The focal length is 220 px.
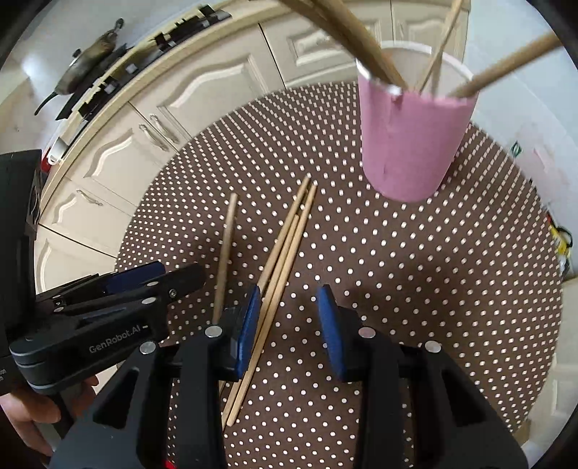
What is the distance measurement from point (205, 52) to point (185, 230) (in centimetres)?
48.6

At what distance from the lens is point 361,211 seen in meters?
0.18

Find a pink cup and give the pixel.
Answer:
(412,137)

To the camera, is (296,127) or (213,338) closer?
(213,338)

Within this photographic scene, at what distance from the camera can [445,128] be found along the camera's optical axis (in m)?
0.09

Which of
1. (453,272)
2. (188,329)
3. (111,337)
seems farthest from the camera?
(188,329)

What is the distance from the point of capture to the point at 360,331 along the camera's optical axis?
0.08 meters

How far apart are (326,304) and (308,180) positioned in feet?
0.43

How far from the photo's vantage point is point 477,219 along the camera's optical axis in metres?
0.14

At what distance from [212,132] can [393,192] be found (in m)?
0.25

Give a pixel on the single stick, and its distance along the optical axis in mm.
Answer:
(226,253), 201 mm

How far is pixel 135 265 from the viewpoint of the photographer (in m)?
0.24

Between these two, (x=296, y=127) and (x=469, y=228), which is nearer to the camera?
(x=469, y=228)

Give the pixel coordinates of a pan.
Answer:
(90, 54)

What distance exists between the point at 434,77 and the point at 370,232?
0.14 m

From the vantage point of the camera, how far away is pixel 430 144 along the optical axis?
10.5 centimetres

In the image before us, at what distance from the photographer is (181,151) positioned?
0.29 meters

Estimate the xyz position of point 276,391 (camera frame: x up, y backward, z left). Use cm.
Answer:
(-12.5, -14.7, 0.9)

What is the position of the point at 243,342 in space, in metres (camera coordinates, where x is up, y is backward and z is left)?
(-0.038, -0.072, 0.016)

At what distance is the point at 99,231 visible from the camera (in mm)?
792
